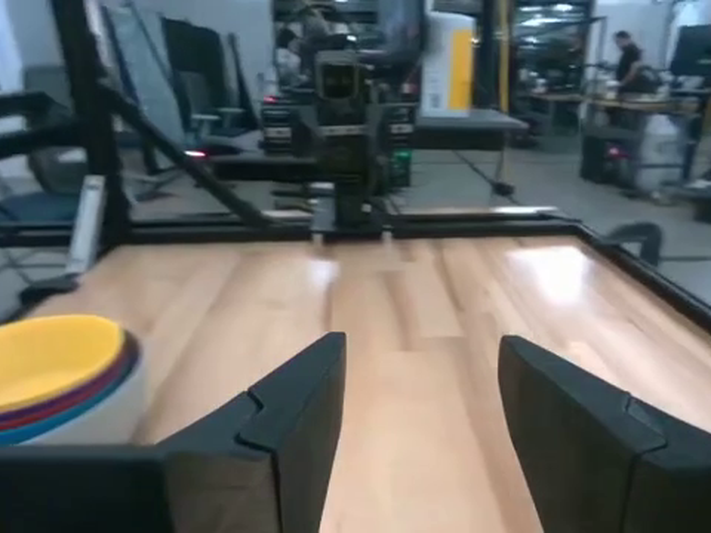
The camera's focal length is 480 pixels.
> Looking at this photo, what's the depth of the spot at (159, 212) (centimeters)?
83.8 cm.
> What's the camera's distance to the spot at (215, 415) (centimeters)?
6.8 cm.
> The spot at (25, 508) from the spot at (313, 361), distance (centimeters)?
5.5 cm.
